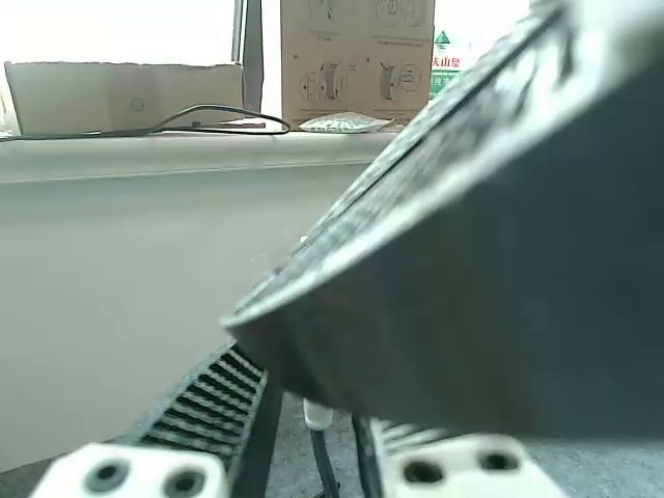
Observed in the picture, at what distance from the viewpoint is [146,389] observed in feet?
1.412

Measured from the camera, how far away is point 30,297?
0.369 metres

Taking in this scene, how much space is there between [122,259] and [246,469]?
1.165ft

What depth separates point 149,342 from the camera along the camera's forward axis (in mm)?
423

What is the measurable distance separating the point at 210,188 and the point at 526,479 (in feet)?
1.270

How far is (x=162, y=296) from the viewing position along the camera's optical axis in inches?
16.52

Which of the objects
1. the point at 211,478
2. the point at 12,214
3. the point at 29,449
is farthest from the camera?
the point at 29,449

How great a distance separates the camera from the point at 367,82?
454mm

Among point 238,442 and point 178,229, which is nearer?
point 238,442

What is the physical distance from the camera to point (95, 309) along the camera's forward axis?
0.395 metres

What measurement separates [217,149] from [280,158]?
58 mm

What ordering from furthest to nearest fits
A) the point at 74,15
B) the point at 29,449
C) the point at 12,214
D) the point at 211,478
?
the point at 74,15
the point at 29,449
the point at 12,214
the point at 211,478

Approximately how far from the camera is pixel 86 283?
1.270 ft

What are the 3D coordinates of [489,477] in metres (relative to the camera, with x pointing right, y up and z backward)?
(0.024, -0.034, -0.071)

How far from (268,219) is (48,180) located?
0.603 feet

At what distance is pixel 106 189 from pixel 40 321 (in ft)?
0.385

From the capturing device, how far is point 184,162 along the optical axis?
373mm

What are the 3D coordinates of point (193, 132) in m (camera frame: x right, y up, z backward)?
(-0.112, 0.095, -0.380)

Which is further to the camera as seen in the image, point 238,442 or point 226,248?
point 226,248

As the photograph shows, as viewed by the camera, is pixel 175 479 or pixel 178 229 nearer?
pixel 175 479

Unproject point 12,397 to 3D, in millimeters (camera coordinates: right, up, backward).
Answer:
(-257, -119, -377)

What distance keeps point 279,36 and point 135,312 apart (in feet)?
0.879

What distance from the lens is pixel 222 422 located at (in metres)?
0.086
